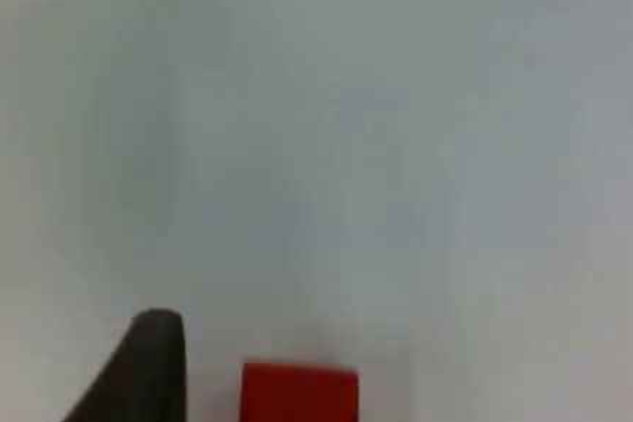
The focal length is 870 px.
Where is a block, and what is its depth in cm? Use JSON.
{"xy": [297, 406], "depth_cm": 36.1}
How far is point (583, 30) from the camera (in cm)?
51.4
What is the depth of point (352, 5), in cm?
52.5
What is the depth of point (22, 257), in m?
0.444
